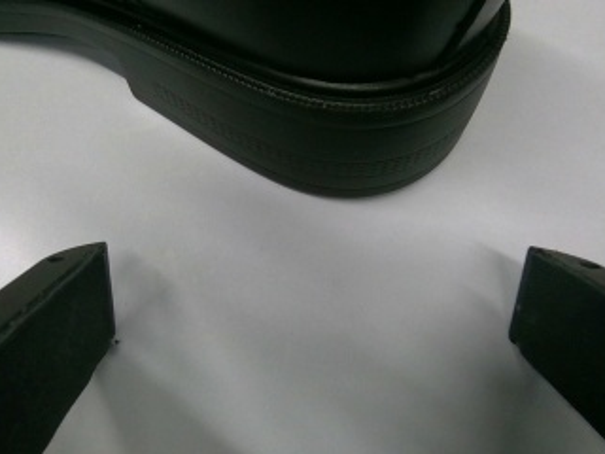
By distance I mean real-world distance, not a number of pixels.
spatial distance pixel (148, 324) to pixel (163, 237):
0.029 m
spatial distance pixel (454, 248) to pixel (261, 297):
0.062 m
spatial distance pixel (57, 59) to pixel (297, 186):
0.112 m
